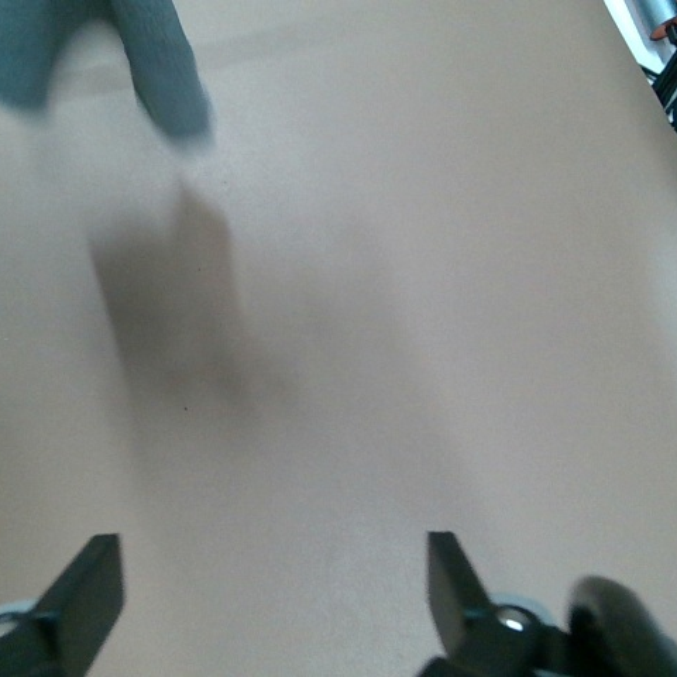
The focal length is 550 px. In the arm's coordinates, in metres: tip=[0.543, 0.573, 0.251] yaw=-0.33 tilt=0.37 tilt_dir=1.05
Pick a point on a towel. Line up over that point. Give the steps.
Towel: at (19, 35)
Going straight down, the gripper lands at: (271, 503)
Offset right in the image ~ -0.120 m
Offset up in the image ~ 0.220 m
Image right, in the arm's axes = (cos(yaw), sin(yaw)) = (cos(-0.33), sin(-0.33)) = (0.946, -0.324)
Image up, in the arm's axes = (-sin(yaw), cos(yaw)) = (0.324, 0.946)
Move = offset right * image right + offset up * image up = -0.120 * (0.946, -0.324) + 0.220 * (0.324, 0.946) = (-0.042, 0.247) m
Target = tip + move = (0.543, 0.573) + (-0.042, 0.247) = (0.501, 0.820) m
Length of the move = sqrt((-0.042)**2 + 0.247**2) = 0.251 m
Lined up before moving (within 0.02 m)? 0.251 >= 0.02, so no
